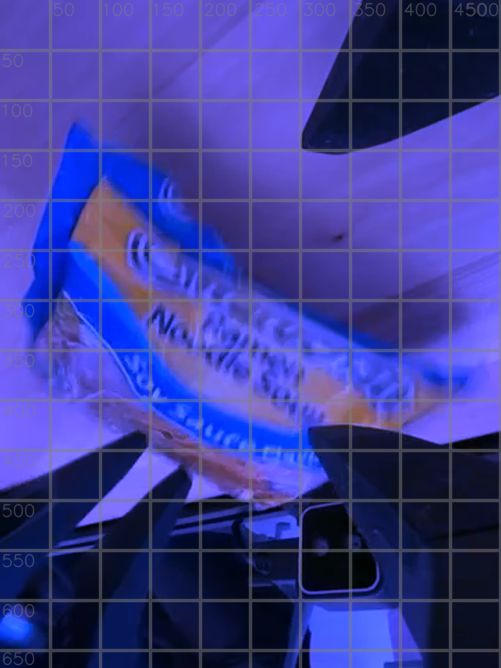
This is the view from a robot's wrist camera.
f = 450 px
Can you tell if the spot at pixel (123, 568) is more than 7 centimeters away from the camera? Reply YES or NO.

YES

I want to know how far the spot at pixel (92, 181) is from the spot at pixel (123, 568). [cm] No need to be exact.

Approximately 13 centimeters

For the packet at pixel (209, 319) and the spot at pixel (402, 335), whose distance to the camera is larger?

The spot at pixel (402, 335)

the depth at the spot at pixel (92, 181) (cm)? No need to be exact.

Approximately 12 centimeters

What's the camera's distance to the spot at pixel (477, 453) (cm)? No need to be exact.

Approximately 21 centimeters

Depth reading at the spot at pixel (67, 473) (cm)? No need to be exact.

Approximately 16 centimeters

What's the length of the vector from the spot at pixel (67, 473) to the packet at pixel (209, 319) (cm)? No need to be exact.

Approximately 8 centimeters

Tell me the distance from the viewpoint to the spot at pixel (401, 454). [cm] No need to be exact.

Approximately 8 centimeters

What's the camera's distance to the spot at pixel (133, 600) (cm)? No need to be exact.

Approximately 16 centimeters

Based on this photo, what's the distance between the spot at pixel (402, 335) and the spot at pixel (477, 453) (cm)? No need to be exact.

Approximately 8 centimeters

